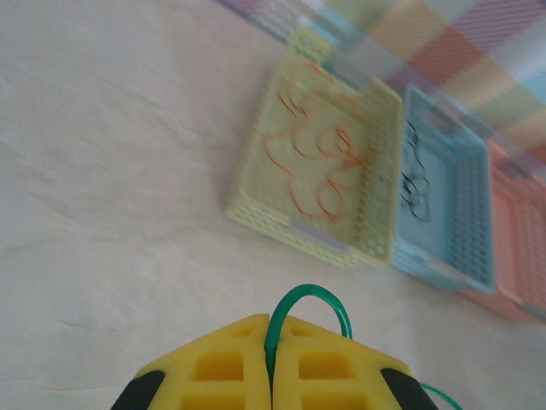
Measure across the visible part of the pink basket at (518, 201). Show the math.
Physical span ~ 30.0 cm
Opposite edges: (504, 152), (504, 315)
Span in pixels = 315 - 152 = 163 px
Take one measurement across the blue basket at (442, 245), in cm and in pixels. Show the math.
Physical span ~ 29.5 cm
Opposite edges: (442, 288), (456, 118)
Span in pixels = sqrt((456 - 442)**2 + (288 - 118)**2) = 171 px
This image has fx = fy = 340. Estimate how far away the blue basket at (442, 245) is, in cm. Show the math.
Depth = focal length * physical span / span in pixels = 340 * 29.5 / 171 = 58.7 cm
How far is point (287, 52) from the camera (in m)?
0.45
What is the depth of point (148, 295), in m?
0.34
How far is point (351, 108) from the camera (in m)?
0.56
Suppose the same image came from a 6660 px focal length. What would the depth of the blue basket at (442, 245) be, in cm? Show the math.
Depth = focal length * physical span / span in pixels = 6660 * 29.5 / 171 = 1148.9 cm
